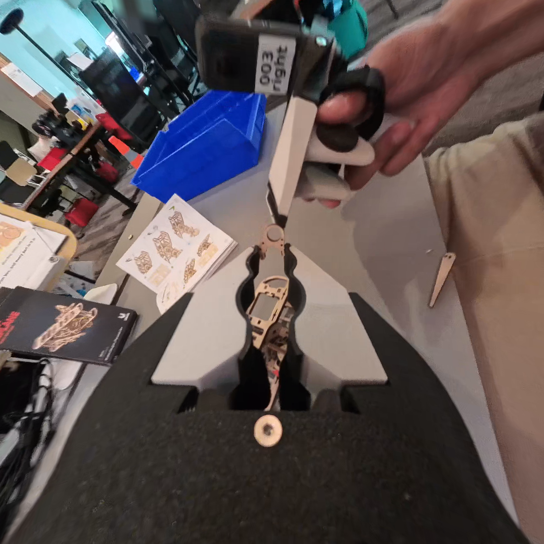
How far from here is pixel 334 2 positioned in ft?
5.831

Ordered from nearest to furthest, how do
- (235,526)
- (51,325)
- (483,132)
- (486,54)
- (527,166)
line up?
(235,526)
(486,54)
(527,166)
(51,325)
(483,132)

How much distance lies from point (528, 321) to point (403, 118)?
0.171 meters

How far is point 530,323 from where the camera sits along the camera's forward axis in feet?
0.522

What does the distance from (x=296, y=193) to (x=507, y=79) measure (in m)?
1.508

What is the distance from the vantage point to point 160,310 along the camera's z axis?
0.367 meters

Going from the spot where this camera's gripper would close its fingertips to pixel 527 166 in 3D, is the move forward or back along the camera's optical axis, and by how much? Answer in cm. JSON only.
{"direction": "forward", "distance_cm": 5.6}

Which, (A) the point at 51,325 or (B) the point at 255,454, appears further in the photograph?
(A) the point at 51,325

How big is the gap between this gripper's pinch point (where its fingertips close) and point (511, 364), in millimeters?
179

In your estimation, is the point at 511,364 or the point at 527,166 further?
the point at 527,166

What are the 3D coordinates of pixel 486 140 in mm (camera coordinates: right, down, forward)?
(236, -145, 251)

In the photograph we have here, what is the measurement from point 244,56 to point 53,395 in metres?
0.644

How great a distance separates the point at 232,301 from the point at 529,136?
327mm

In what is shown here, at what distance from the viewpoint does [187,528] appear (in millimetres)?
38

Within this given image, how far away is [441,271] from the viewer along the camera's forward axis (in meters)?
0.193

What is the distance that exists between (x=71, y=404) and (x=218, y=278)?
0.502 metres

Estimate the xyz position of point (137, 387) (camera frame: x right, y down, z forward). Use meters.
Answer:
(-0.036, 0.031, 0.062)

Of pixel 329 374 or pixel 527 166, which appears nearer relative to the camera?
pixel 329 374

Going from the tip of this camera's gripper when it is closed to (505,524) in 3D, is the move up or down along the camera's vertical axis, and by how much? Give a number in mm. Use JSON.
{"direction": "down", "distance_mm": 60}

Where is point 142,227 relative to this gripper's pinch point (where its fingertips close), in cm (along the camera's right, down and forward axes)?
(-35.7, -10.9, 47.8)

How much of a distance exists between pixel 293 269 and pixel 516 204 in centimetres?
22.9

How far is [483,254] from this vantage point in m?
0.194

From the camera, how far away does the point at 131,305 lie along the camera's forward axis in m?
0.459

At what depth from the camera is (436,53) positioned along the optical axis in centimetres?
14.3

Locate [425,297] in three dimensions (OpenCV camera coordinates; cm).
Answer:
(13.1, 2.2, 19.4)

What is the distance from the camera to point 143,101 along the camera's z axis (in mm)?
2332

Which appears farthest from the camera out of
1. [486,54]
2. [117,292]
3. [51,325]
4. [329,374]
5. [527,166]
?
[117,292]
